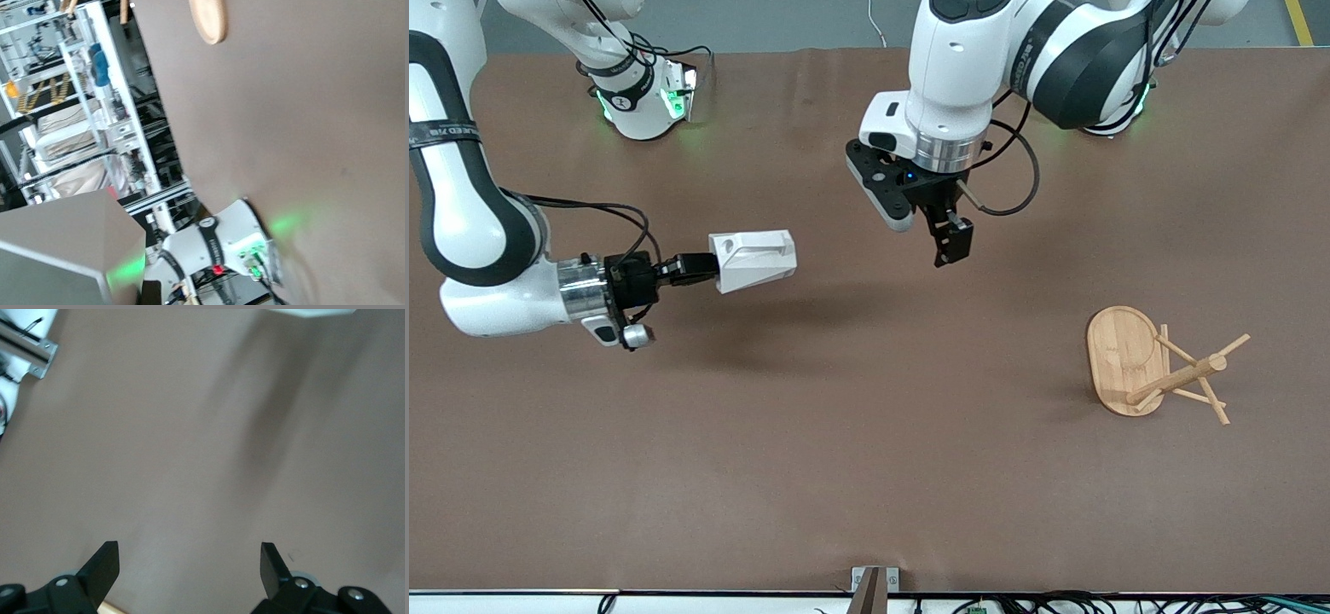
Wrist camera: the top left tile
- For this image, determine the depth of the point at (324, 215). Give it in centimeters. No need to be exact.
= 71
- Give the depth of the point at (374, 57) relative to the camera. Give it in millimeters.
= 456
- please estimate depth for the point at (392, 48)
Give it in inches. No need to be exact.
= 17
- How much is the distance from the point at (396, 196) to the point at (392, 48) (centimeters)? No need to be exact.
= 19
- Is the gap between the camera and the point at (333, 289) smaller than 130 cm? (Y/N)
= Y
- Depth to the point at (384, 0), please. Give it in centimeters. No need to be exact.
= 41
